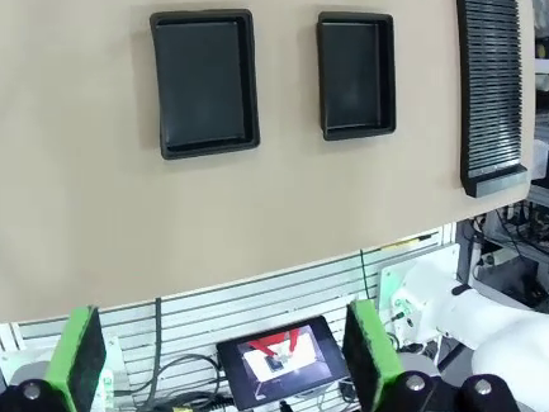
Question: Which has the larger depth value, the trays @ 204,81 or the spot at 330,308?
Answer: The spot at 330,308

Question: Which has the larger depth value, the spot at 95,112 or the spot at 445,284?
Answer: The spot at 445,284

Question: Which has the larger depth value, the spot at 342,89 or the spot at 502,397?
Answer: The spot at 342,89

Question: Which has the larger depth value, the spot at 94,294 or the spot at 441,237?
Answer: The spot at 441,237

